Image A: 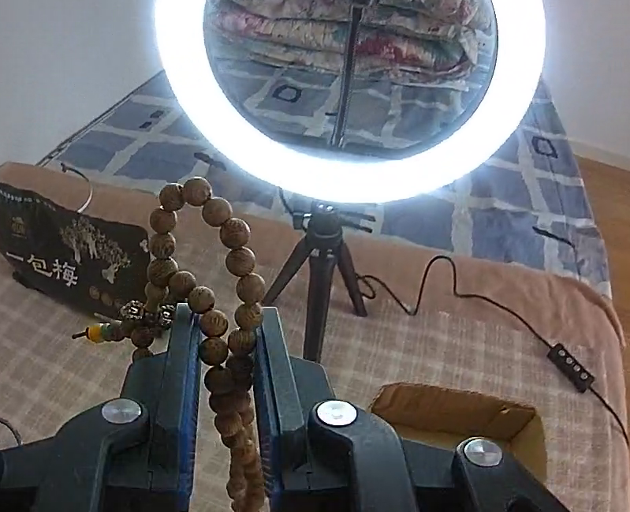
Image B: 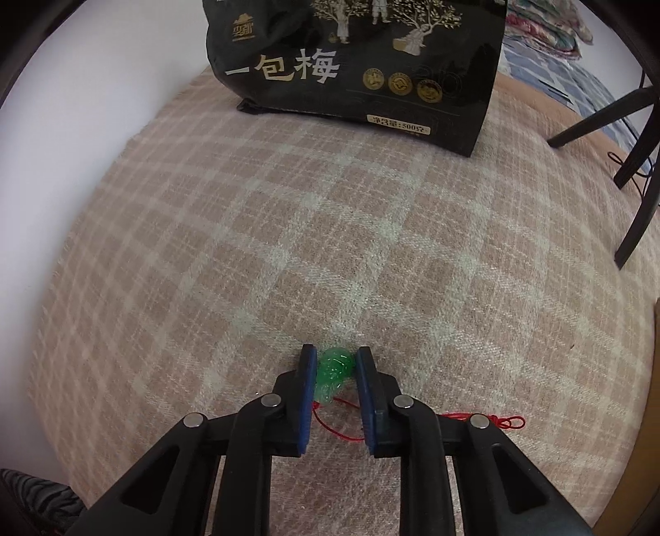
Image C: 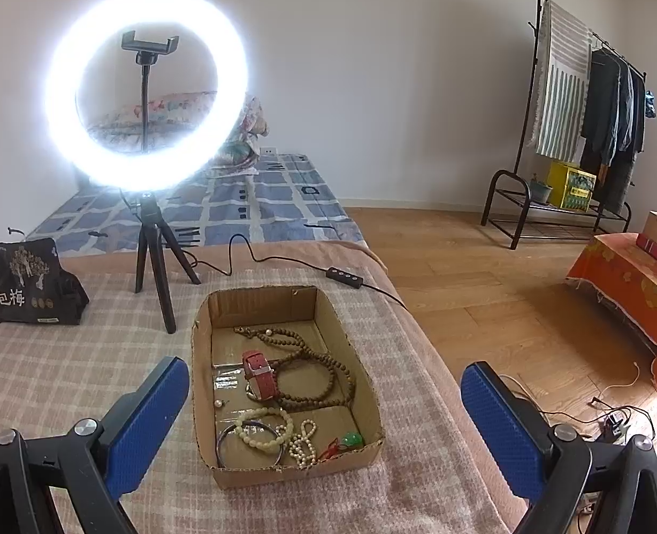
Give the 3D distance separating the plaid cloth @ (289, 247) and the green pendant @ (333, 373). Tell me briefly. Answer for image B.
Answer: ~72 mm
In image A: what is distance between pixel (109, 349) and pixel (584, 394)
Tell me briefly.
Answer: Approximately 544 mm.
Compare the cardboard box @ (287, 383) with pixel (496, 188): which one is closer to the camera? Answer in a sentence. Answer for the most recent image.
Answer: It looks like the cardboard box @ (287, 383) is nearer.
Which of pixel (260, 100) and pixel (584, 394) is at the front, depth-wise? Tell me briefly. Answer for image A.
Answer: pixel (584, 394)
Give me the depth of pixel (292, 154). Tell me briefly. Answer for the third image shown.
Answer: Maybe 1619 mm.
